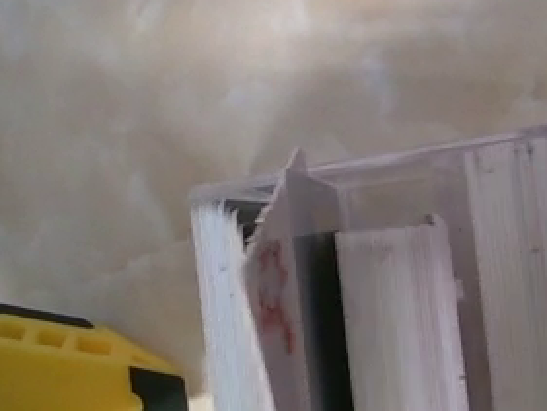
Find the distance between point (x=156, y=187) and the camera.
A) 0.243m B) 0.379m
A
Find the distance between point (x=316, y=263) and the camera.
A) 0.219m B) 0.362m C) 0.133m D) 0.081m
C
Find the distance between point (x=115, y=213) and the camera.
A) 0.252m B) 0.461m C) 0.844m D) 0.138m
A
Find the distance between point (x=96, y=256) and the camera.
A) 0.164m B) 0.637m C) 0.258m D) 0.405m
C
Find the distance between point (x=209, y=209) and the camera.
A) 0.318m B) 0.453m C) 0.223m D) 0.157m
D
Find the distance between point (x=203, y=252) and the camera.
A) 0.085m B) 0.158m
B
